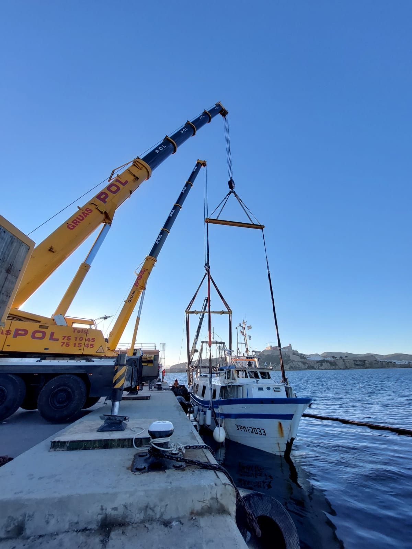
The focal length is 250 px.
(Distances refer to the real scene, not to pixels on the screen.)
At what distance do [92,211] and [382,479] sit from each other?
14701 millimetres

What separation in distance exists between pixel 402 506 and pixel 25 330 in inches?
479

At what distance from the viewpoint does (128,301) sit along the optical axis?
52.3 feet

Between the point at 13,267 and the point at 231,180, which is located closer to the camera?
the point at 13,267

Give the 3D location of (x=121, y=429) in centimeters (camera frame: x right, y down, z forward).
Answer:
(-164, 301, 489)

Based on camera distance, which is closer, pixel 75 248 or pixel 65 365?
pixel 65 365

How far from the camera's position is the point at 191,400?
818 inches

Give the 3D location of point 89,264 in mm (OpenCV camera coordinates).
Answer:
(-5037, -422, 10875)

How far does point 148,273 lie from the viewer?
16.8m

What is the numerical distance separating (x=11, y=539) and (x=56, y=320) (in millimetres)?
7135

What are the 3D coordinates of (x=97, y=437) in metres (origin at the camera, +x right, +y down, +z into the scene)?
(-1.82, 2.74, 4.25)

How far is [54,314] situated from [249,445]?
34.1 ft

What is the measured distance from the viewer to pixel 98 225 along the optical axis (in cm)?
1061

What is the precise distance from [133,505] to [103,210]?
10.1m

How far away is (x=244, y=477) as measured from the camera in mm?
9273

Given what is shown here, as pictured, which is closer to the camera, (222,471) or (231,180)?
(222,471)

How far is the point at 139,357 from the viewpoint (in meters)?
12.9

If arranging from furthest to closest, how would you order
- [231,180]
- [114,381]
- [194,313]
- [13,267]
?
[194,313] → [231,180] → [114,381] → [13,267]

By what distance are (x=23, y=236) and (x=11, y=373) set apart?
487cm

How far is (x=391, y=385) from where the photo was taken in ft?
165

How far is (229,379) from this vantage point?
1430 centimetres

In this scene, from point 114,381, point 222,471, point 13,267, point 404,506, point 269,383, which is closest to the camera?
point 222,471

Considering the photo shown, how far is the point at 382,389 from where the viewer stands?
43094 millimetres
